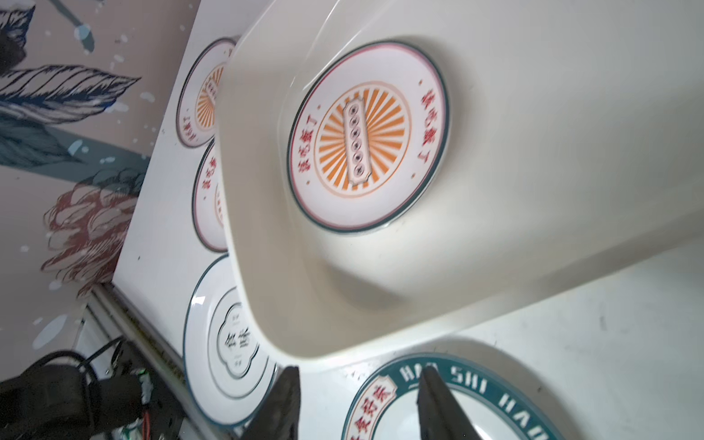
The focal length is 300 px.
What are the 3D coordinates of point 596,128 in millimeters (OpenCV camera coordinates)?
(171, -60, 206)

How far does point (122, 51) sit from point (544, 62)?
72.9 cm

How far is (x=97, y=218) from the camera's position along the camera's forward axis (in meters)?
0.631

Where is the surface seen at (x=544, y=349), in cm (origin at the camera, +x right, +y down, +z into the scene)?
(13.2, 8.2, 20.9)

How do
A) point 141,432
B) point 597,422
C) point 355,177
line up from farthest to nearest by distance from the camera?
point 141,432
point 355,177
point 597,422

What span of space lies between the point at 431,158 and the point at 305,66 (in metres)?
0.210

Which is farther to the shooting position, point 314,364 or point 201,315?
point 201,315

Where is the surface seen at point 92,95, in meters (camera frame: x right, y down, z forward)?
(-0.491, -0.222, 0.578)

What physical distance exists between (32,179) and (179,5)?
0.424m

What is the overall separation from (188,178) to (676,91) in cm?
58.1

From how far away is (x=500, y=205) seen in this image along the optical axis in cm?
23.4

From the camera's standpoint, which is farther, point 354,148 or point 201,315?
point 201,315

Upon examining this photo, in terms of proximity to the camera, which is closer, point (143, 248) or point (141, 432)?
point (141, 432)

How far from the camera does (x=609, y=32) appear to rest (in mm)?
210

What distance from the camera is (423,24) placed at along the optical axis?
0.297 meters

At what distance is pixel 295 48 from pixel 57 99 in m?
0.504

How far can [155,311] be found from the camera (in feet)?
1.645

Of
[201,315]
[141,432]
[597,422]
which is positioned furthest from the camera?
[141,432]

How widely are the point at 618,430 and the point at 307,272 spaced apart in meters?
0.250

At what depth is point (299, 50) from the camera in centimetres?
34.4

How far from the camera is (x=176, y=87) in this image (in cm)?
60.7

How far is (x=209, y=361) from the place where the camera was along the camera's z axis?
393 mm

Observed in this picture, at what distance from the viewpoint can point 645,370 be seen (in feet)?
0.589
